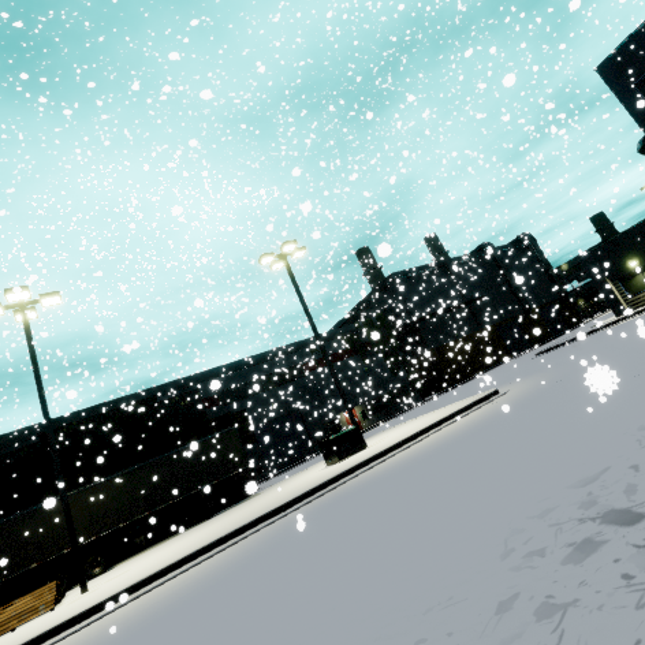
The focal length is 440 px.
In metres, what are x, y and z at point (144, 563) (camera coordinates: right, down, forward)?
(-5.50, 7.40, 14.69)

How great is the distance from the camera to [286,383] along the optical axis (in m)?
45.0

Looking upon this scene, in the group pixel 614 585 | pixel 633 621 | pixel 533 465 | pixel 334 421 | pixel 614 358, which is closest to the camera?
pixel 633 621

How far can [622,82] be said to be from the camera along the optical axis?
25.4 m

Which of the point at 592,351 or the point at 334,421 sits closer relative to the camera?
the point at 592,351

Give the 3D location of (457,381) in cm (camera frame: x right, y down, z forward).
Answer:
(1656, 710, 5374)

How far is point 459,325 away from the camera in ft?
189

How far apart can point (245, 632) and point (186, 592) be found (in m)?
4.30

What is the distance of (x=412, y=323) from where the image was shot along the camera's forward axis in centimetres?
5379

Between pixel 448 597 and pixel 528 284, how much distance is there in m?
70.6

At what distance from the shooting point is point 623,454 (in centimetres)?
465

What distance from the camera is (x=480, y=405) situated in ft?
54.2

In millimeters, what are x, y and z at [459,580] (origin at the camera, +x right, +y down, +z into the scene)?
(1122, 2067, 3715)

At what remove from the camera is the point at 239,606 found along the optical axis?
19.9ft

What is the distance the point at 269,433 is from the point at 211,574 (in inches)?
1344

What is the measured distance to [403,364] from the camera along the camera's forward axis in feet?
167

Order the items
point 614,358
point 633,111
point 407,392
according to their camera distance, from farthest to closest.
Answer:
point 407,392 > point 633,111 > point 614,358

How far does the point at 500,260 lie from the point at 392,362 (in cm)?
2598

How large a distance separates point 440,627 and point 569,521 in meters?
1.47

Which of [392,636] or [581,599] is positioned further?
[392,636]

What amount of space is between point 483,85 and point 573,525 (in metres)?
5.65

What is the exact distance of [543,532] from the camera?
12.6 ft

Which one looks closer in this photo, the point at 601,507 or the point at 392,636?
the point at 392,636
